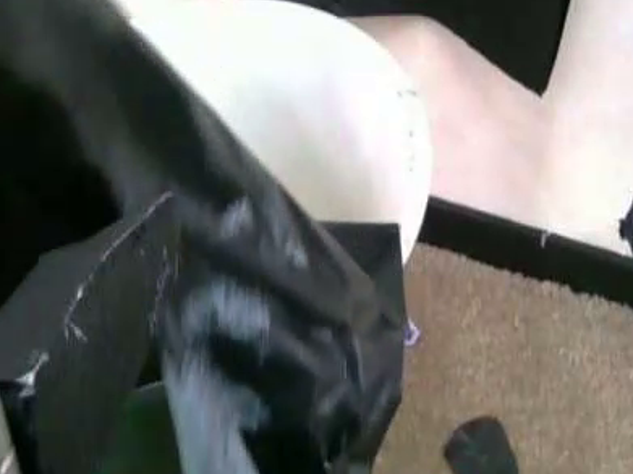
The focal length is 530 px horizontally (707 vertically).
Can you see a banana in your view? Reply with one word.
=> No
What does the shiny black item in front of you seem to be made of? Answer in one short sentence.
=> It seems to be made of thin, shiny plastic.
What's the distance from my viewpoint to the spot near (301, 101)?
=> 0.414 meters
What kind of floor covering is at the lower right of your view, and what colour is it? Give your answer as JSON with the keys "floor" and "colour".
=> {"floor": "carpet", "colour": "brown"}
Relative to the camera, is point (340, 177) nearer than point (475, 151)? True or false?
=> True
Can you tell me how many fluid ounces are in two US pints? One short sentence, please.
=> Two US pints contain 32 US fluid ounces.
